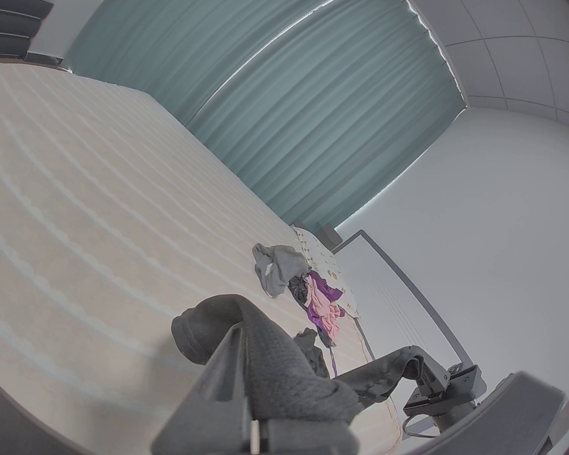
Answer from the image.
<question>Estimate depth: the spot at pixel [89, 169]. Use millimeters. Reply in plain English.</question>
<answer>The spot at pixel [89, 169] sits 263 mm from the camera.</answer>
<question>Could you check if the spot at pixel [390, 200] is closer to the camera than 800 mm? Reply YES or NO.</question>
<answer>NO</answer>
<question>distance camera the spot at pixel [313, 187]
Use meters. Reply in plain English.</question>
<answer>The spot at pixel [313, 187] has a depth from the camera of 1.803 m.</answer>
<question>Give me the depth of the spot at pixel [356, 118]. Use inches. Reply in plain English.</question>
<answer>The spot at pixel [356, 118] lies at roughly 61.1 in from the camera.</answer>
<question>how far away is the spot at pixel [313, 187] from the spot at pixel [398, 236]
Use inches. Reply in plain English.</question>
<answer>Taking depth into account, the spot at pixel [398, 236] and the spot at pixel [313, 187] are 33.9 in apart.</answer>
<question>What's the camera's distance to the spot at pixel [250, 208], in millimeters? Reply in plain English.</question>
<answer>Seen from the camera, the spot at pixel [250, 208] lies at a depth of 1018 mm.</answer>
